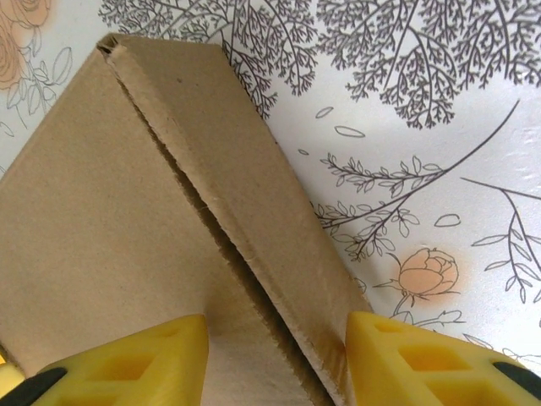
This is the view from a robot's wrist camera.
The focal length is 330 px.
What's the approach-axis offset to the cardboard at pixel (155,206) from the fingertips in centimeters? Return JSON.
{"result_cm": 1}
Relative to the gripper's current aim, how far over and up or down is the cardboard at pixel (155,206) in centimeters? Return JSON. Positive means right and down.
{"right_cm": -3, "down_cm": -3}
